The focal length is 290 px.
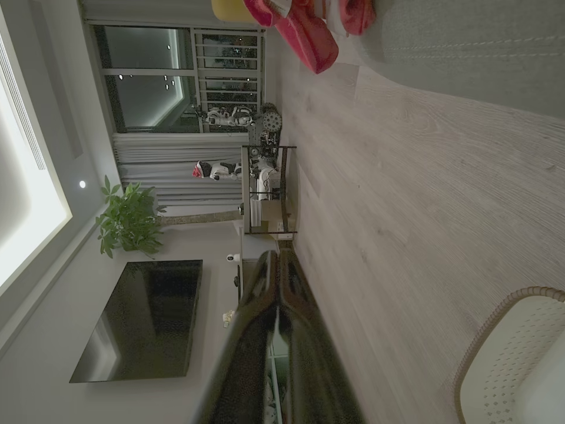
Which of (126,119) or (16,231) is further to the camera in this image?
(126,119)

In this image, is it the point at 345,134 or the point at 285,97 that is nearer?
the point at 345,134

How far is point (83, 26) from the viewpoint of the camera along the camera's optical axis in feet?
10.584

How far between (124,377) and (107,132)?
3.070 m

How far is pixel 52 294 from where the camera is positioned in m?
2.762

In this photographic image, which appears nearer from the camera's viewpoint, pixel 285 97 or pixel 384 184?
pixel 384 184

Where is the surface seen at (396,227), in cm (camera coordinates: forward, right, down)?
(96.4, 36.9, 5.0)

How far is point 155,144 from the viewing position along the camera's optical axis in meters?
3.836

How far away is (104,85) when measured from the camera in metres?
3.721

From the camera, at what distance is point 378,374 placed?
114.0 centimetres

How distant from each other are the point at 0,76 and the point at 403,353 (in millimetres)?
3973

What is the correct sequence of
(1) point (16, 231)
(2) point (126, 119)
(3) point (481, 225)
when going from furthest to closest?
(2) point (126, 119), (1) point (16, 231), (3) point (481, 225)

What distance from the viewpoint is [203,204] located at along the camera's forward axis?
13.316 ft

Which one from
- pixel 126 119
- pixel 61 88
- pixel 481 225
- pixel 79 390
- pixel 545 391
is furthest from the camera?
pixel 126 119

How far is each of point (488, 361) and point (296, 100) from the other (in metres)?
2.320

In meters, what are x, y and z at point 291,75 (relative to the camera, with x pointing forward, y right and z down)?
(2.689, 0.079, -1.241)

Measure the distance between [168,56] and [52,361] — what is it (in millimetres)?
3484

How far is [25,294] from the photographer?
267.3 cm

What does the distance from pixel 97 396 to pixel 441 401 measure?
85.37 inches

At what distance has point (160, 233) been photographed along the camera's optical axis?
3537mm

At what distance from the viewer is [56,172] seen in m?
3.252

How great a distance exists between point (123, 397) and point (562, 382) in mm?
2334

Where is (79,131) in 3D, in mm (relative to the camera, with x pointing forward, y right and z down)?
(3752, -2638, -1045)
